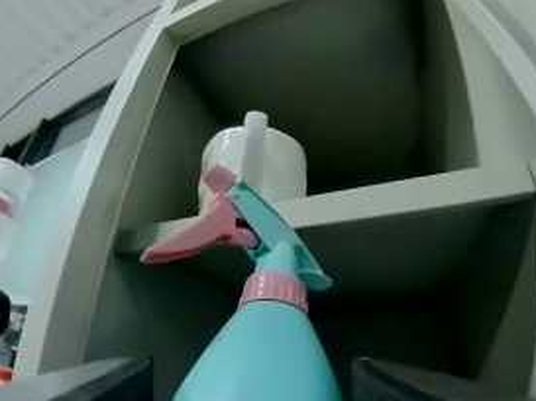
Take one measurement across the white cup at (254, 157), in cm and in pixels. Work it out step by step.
Physical size ≈ 8.8 cm
Endpoints: (200, 163), (302, 153)
Apparent size = √((302 - 200)² + (163 - 153)²) = 102 px
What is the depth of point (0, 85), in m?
2.64
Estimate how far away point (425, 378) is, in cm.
6.2
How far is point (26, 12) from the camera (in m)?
1.94
